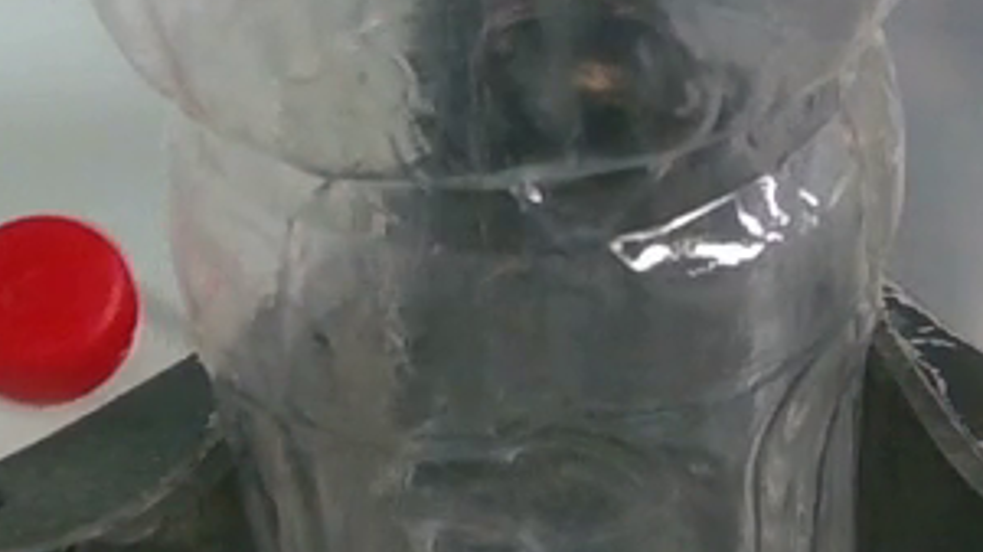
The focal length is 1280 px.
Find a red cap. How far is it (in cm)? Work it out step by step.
Location: (40, 302)
Opposite edges: (0, 226), (83, 392)
Apparent size = sqrt((83 - 0)^2 + (392 - 226)^2) = 186 px
Real size: about 3.3 cm
Depth = focal length * real size / apparent size = 1280 * 3.3 / 186 = 22.7 cm
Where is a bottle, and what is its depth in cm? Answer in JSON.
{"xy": [514, 406], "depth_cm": 9.7}
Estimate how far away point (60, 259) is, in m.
0.227
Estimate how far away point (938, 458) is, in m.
0.083
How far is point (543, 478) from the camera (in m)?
0.099
